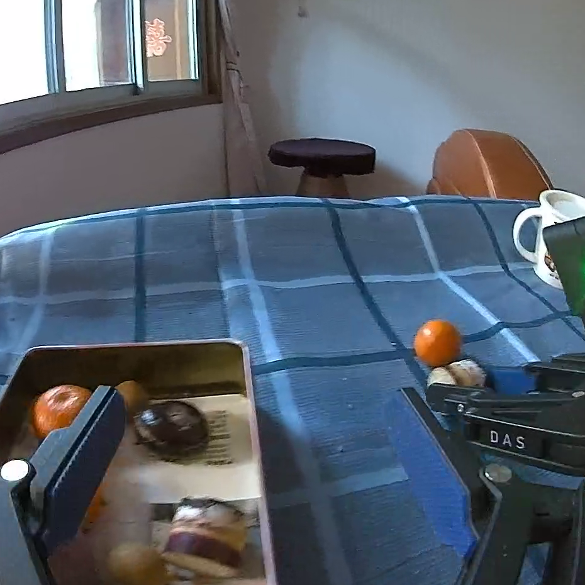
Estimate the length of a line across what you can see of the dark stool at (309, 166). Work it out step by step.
Real size ~ 55.0 cm
Edges: (275, 165), (373, 170)
Size in the image = sqrt((373 - 275)**2 + (170 - 165)**2) = 98 px
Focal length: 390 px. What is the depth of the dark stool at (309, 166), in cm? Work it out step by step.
Depth = focal length * real size / size in the image = 390 * 55.0 / 98 = 218.9 cm
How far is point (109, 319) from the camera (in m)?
0.329
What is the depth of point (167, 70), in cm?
197.9
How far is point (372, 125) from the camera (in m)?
2.305
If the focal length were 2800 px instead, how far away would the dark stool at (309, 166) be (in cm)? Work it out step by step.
Depth = focal length * real size / size in the image = 2800 * 55.0 / 98 = 1571.4 cm
